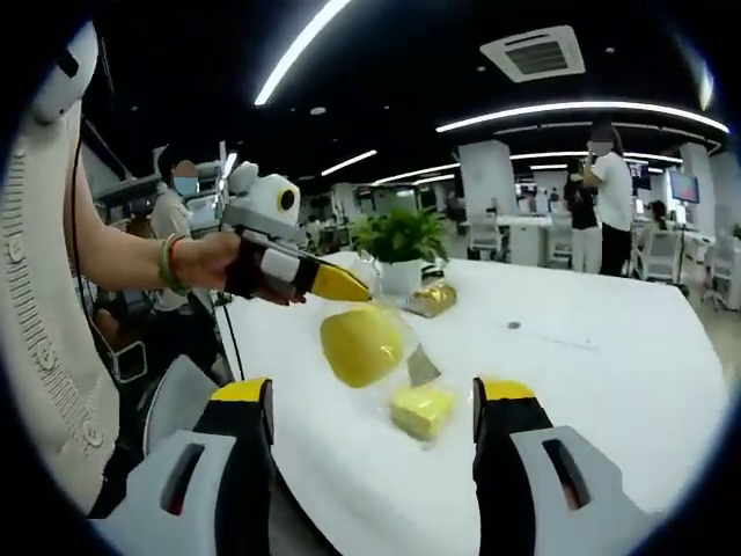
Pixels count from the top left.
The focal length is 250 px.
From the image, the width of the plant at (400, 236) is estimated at 17.6 centimeters.
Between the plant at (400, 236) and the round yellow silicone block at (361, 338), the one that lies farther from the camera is the plant.
